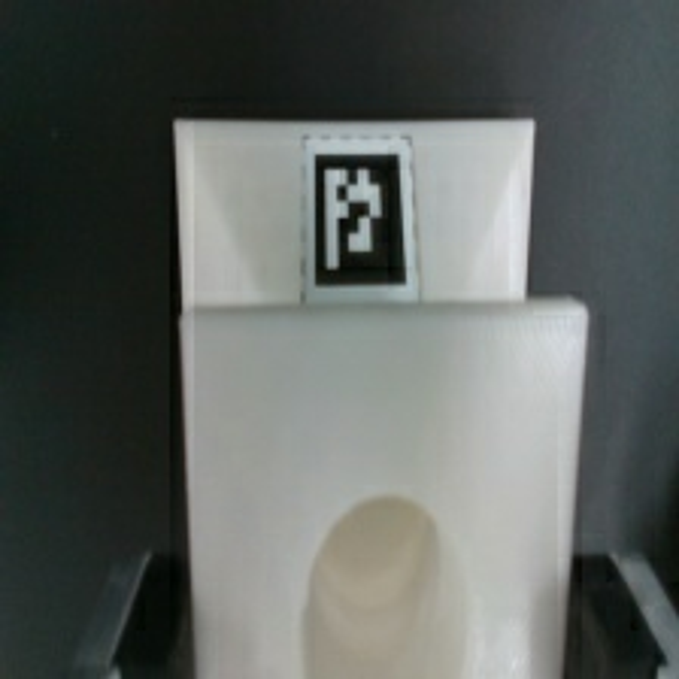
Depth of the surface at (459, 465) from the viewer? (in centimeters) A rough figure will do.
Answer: The surface at (459, 465) sits about 9 cm away.
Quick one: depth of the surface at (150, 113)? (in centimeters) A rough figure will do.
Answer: 12 cm, roughly.
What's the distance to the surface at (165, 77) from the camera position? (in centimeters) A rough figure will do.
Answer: The depth is 12 cm.
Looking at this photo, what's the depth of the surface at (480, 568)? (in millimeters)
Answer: Looks like 92 mm.
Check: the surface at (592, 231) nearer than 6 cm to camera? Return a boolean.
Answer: false
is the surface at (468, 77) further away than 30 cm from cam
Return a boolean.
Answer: false
